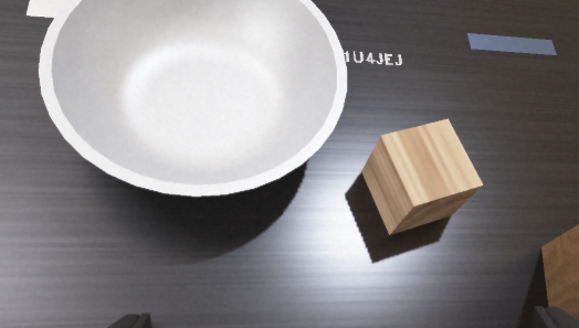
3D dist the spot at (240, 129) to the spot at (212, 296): 2.1 inches.
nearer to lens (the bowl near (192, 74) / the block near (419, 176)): The block.
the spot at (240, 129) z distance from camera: 6.8 inches.
